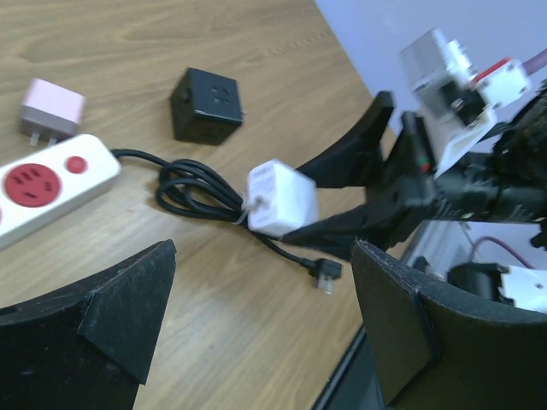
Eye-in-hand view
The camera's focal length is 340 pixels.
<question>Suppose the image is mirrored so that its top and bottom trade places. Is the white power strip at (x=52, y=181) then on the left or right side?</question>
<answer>left</answer>
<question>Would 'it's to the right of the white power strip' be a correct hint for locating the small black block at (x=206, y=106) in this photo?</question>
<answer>yes</answer>
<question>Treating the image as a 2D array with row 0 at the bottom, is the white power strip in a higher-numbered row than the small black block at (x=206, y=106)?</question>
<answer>no</answer>
